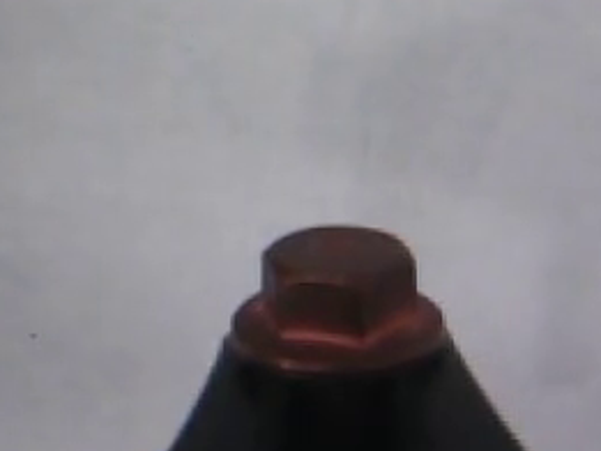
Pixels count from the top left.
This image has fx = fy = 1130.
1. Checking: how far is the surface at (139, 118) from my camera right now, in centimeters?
22 cm
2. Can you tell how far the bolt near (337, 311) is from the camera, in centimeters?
10 cm
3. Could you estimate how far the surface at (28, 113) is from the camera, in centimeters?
22 cm
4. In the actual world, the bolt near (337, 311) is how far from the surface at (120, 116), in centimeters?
13 cm
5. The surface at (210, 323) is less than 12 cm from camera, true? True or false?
False
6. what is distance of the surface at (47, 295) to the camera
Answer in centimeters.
22 cm
